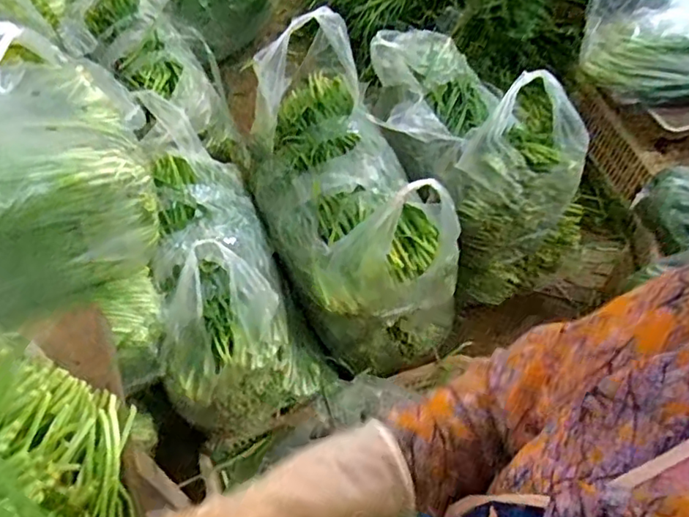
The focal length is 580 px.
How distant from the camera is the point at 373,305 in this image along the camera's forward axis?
1060 millimetres

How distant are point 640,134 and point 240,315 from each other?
1.152m

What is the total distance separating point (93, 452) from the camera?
1.540 ft

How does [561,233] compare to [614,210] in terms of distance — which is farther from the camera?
[614,210]

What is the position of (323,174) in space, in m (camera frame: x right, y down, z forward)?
(-0.043, -0.167, 1.164)

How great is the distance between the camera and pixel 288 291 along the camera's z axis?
1178 millimetres

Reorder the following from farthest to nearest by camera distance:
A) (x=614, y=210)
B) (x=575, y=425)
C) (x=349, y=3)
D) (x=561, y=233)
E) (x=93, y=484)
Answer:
(x=349, y=3)
(x=614, y=210)
(x=561, y=233)
(x=93, y=484)
(x=575, y=425)

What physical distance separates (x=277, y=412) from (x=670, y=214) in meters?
0.822

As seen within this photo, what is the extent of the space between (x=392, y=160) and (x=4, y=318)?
2.548ft

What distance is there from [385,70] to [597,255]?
69.0 cm

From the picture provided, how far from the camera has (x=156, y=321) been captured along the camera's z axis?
0.933m

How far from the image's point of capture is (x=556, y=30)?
1.492 metres

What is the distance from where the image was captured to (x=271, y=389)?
3.344 feet

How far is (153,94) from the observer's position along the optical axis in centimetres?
119.0

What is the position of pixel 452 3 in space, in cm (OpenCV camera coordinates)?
(35.1, -83.3, 193.2)

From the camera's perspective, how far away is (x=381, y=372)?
50.41 inches

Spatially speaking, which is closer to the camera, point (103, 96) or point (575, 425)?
point (575, 425)

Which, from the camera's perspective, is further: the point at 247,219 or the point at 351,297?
the point at 247,219

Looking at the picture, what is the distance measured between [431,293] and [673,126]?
84.1 centimetres

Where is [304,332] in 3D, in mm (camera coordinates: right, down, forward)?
(-83, 153, 1208)

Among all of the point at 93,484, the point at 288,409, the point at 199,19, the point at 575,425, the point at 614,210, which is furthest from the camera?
the point at 199,19

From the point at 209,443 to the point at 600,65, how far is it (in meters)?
1.288

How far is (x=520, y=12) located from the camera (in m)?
1.450
